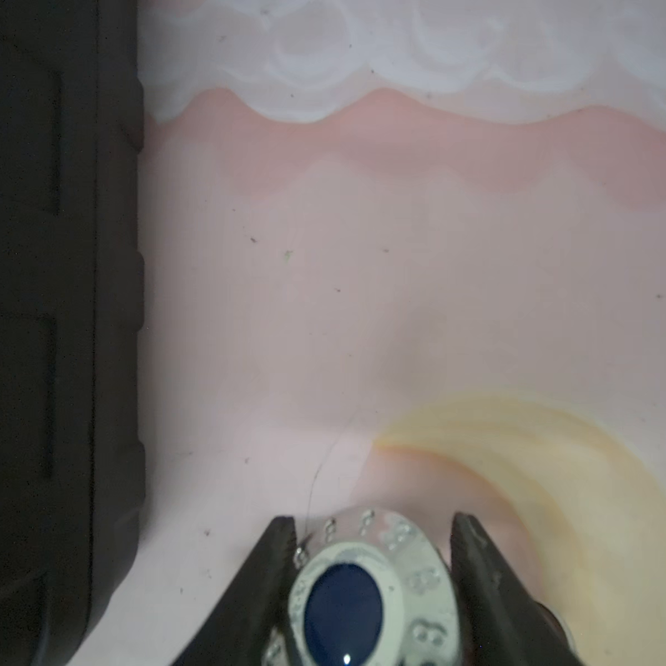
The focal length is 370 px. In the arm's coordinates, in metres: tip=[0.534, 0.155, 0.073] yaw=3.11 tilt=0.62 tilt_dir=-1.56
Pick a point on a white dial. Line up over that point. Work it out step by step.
White dial: at (362, 599)
Spot straight below the gripper: (373, 537)
Offset right in the picture ≈ -0.001 m
Offset up in the picture ≈ -0.001 m
Picture right, in the arm's axes = (cos(yaw), sin(yaw)) = (cos(3.11), sin(3.11)) = (-1.000, 0.032)
Picture up, in the arm's axes = (-sin(yaw), cos(yaw)) = (-0.032, -1.000)
Move = offset right × picture right + offset up × picture up = -0.001 × (-1.000, 0.032) + (-0.001) × (-0.032, -1.000) = (0.001, 0.001) m
Target = tip + move = (0.534, 0.155) + (0.001, 0.001) = (0.535, 0.156) m
Distance to move = √(0.001² + 0.001²) = 0.001 m
Lined up already (within 0.02 m)? 0.001 < 0.02, so yes
